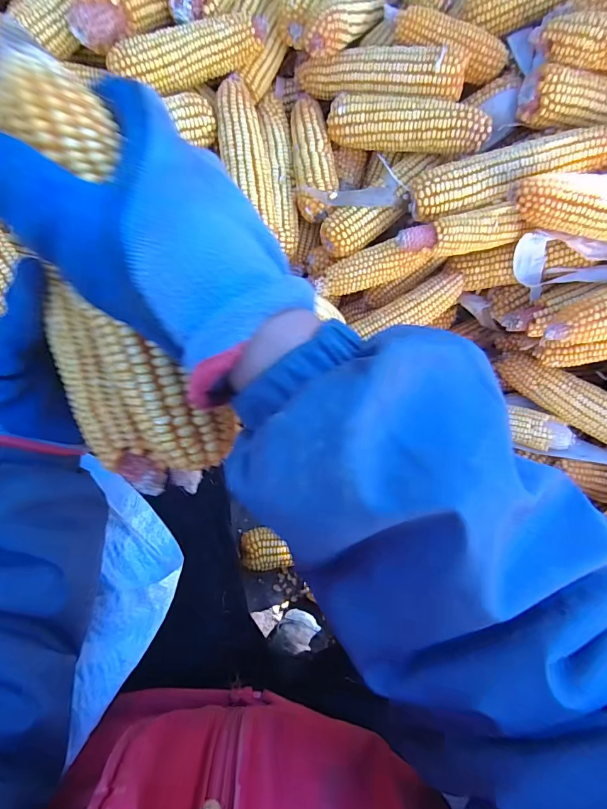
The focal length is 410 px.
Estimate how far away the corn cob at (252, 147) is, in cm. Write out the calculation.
Edges: (239, 77), (268, 227)
Actual size ≈ 18.3 cm
Apparent size = √((268 − 239)² + (227 − 77)²) = 153 px
Depth = focal length × actual size / apparent size = 410 × 18.3 / 153 = 49.0 cm
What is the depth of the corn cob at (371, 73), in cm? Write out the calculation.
Edges: (295, 73), (464, 73)
Actual size ≈ 20.3 cm
Apparent size = 464 − 295 = 169 px
Depth = focal length × actual size / apparent size = 410 × 20.3 / 169 = 49.2 cm
